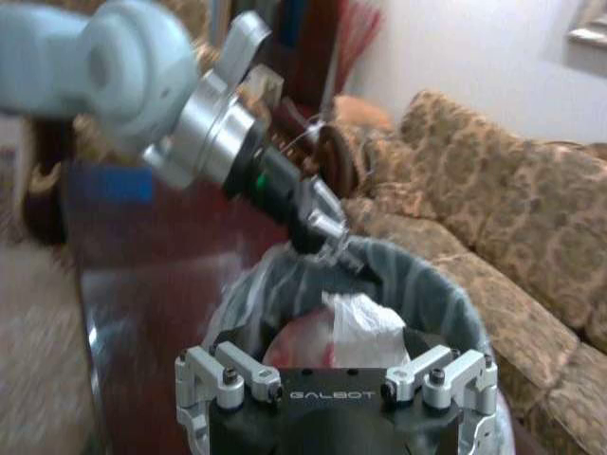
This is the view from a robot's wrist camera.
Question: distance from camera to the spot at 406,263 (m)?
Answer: approximately 0.32 m

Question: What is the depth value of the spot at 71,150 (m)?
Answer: approximately 1.34 m

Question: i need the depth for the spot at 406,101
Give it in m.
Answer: approximately 2.45 m

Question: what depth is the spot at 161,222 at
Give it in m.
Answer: approximately 0.92 m

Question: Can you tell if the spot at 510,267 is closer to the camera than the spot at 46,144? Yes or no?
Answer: no

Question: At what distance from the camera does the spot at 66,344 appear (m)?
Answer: approximately 1.14 m

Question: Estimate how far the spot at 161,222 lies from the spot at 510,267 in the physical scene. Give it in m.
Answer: approximately 1.66 m

